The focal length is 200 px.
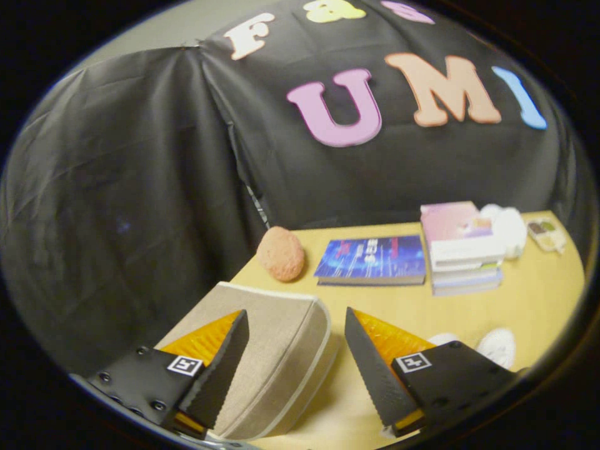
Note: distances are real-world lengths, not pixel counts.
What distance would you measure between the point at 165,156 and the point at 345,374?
0.855 meters

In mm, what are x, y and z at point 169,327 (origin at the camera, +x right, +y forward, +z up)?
(-469, 530, -411)

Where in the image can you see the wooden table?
[521, 294]

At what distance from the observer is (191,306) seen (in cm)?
62.3

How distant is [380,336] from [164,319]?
2.419 ft

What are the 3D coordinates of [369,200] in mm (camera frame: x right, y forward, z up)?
(268, 755, 108)

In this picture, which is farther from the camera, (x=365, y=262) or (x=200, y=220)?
(x=200, y=220)

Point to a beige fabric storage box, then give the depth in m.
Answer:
(272, 350), 0.175 m

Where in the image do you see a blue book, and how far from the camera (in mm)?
(372, 259), 476 mm

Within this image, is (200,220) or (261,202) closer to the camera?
(200,220)

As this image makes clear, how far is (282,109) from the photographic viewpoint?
27.07 inches

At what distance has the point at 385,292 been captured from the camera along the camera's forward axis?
406mm

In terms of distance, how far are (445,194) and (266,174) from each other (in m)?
0.723

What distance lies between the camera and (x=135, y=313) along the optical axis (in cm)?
44.2

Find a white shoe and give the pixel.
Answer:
[496,347]

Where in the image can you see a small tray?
(547,234)

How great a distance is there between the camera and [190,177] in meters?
0.662

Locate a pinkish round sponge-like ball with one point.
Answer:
(281, 252)

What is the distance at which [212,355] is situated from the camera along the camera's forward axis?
75 mm

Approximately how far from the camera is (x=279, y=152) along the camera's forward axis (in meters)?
0.792

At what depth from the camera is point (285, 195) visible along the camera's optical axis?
87.2 cm

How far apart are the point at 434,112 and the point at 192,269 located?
104.4 cm

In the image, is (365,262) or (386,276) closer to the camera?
(386,276)
